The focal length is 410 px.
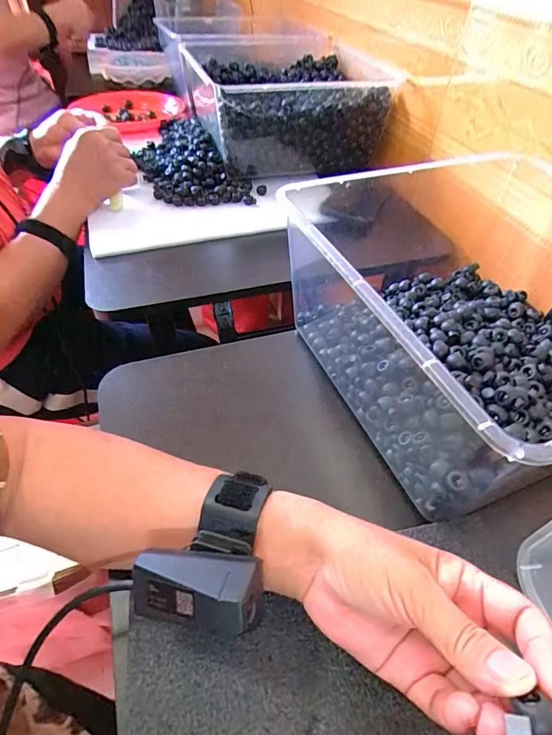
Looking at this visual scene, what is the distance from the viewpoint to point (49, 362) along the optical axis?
663 millimetres

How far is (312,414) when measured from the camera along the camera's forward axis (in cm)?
38.2

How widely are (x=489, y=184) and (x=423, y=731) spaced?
512 mm

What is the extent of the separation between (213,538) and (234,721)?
9.5 cm

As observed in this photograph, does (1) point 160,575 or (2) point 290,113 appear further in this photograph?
(2) point 290,113

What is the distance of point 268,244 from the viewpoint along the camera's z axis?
582mm

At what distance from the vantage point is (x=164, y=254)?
0.559 meters

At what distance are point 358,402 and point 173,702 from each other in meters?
0.242

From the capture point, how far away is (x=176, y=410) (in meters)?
0.383

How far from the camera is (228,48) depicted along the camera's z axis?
854 millimetres

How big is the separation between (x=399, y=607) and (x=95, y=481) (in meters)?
0.186

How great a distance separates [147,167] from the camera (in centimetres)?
70.1

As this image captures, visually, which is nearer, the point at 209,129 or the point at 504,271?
the point at 504,271

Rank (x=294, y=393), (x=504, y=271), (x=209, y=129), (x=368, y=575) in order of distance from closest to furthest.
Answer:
1. (x=368, y=575)
2. (x=294, y=393)
3. (x=504, y=271)
4. (x=209, y=129)

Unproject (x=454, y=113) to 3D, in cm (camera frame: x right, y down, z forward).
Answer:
(24.4, -34.9, 56.8)

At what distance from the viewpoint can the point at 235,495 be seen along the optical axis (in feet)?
0.828

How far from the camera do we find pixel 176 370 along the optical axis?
1.355ft

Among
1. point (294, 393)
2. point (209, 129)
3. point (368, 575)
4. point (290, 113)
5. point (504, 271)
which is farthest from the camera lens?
point (209, 129)

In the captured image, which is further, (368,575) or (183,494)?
(183,494)

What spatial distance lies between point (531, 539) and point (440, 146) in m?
0.554

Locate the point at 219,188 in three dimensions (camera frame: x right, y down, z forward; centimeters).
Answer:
(-8.7, -27.6, 63.7)

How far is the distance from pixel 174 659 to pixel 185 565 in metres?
0.071

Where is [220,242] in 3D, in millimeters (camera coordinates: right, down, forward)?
(-79, -179, 589)
